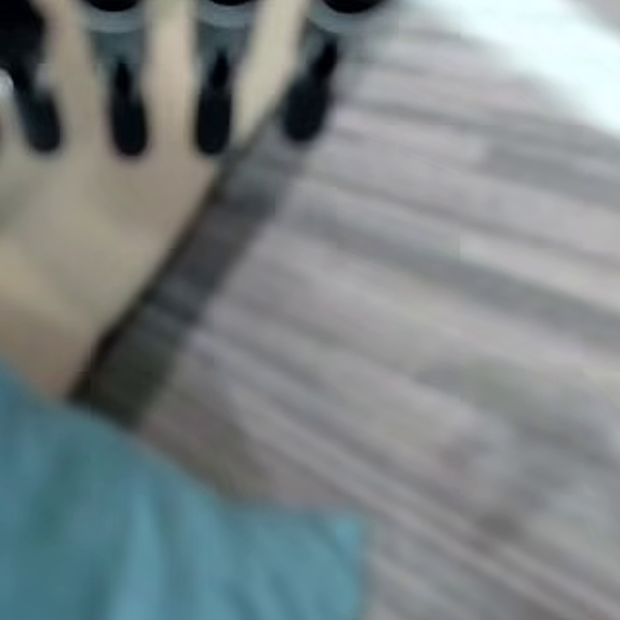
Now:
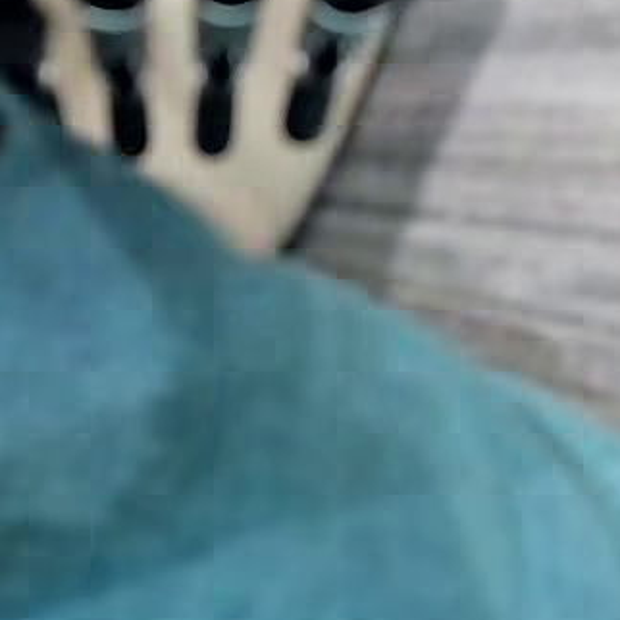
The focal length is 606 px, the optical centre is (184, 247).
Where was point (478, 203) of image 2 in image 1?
[236, 328]
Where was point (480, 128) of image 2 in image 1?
[252, 275]
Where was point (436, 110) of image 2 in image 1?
[231, 252]
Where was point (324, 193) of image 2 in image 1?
[148, 290]
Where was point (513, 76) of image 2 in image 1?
[279, 245]
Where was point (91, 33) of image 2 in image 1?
on the gripper
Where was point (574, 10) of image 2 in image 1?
[324, 213]
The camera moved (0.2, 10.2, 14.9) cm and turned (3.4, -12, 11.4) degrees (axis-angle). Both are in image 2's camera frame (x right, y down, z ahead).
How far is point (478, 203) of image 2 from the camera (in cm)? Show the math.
In image 1: (236, 328)
Lens distortion: small
Without the rotation = (236, 328) rotated by (-3.4, 12, -11.4) degrees = (388, 344)
Parallax in y = 344 − 203 = 141 px
Pixels from centre = 344 − 247 = 97 px
Depth = (focal length × move down − pixels from centre × move ahead) / parallax = (606 × 10.2 − 97 × 14.9) / 141 = (6181.2 − 1445.3) / 141 = 4735.9 / 141 = 33.6 cm
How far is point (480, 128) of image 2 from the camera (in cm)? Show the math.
In image 1: (252, 275)
Lens distortion: small
Without the rotation = (252, 275) rotated by (-3.4, 12, -11.4) degrees = (394, 285)
Parallax in y = 285 − 128 = 157 px
Pixels from centre = 285 − 247 = 38 px
Depth = (focal length × move down − pixels from centre × move ahead) / parallax = (606 × 10.2 − 38 × 14.9) / 157 = (6181.2 − 566.2) / 157 = 5615 / 157 = 35.8 cm
